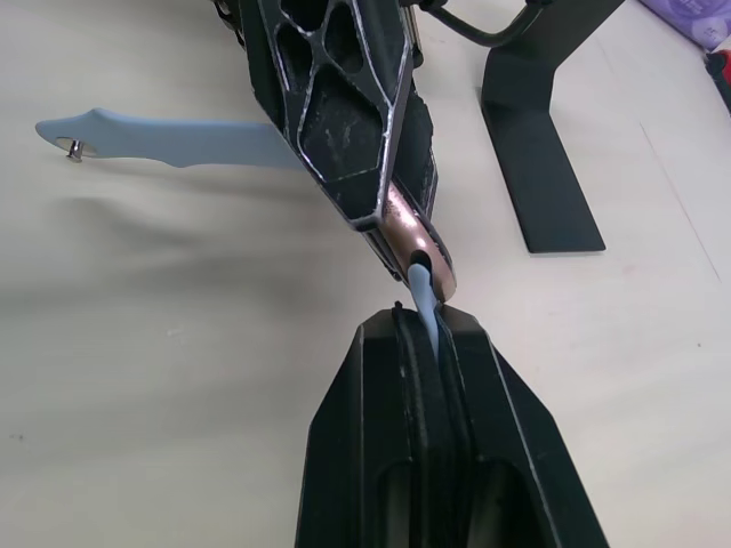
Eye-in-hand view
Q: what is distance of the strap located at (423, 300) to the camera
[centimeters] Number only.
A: 7.9
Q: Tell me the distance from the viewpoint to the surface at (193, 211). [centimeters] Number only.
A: 15.5
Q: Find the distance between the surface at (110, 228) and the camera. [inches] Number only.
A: 5.6
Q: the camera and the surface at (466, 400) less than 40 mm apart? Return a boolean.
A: false
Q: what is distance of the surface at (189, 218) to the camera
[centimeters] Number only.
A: 15.4
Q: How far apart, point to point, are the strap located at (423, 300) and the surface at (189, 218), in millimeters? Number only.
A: 105
